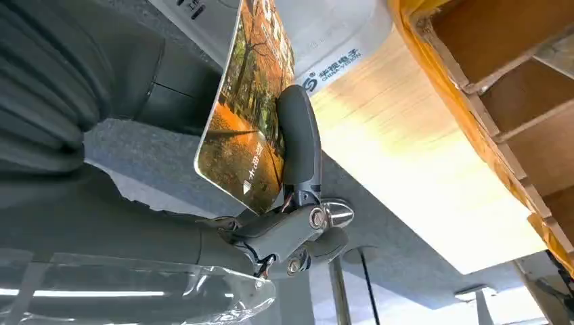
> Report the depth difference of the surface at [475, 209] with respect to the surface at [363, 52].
Roughly 17.9 centimeters
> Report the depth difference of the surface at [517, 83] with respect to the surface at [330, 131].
Roughly -10.7 centimeters
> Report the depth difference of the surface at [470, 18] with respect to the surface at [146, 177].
Roughly -118.3 centimeters
